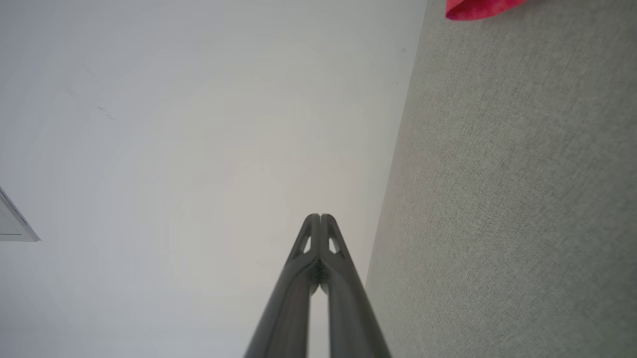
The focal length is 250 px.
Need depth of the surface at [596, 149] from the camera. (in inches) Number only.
4.6
